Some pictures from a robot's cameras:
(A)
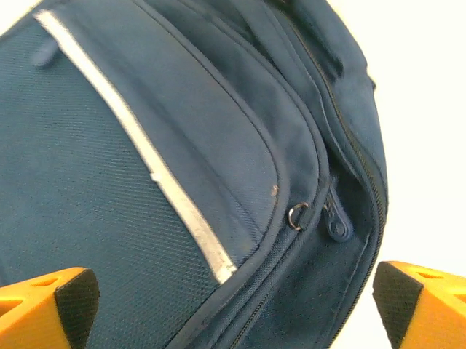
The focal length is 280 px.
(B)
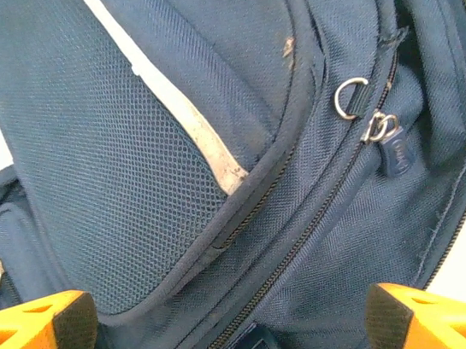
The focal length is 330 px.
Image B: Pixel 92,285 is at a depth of 5 inches.
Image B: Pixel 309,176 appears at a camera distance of 5 inches.
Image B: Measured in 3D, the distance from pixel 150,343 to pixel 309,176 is 4 inches.
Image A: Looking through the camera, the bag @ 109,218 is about 5 inches away.
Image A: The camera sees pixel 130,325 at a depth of 5 inches.
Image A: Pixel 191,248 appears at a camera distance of 5 inches.
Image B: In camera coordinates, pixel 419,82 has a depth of 6 inches.
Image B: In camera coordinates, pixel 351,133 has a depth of 5 inches.
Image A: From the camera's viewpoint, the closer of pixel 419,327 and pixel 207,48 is pixel 419,327.
